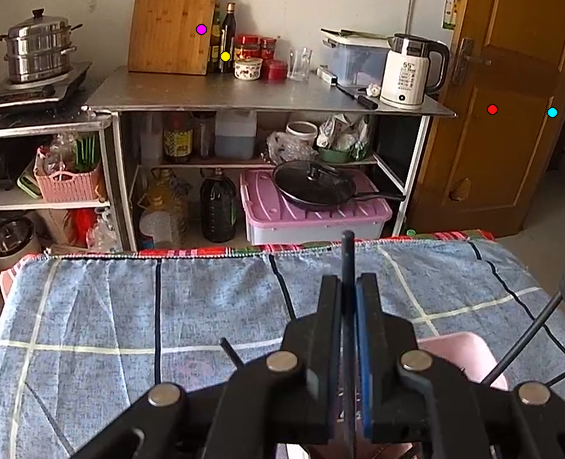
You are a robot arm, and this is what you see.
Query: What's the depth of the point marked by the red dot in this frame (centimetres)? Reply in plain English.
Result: It's about 134 cm away.
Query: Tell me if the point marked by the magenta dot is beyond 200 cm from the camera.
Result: nope
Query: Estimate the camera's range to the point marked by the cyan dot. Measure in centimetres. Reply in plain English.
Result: 142 cm from the camera.
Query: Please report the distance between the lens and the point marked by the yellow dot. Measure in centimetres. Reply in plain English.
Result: 132 cm or so.
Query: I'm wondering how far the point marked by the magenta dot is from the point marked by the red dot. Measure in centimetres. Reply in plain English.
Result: About 120 cm apart.
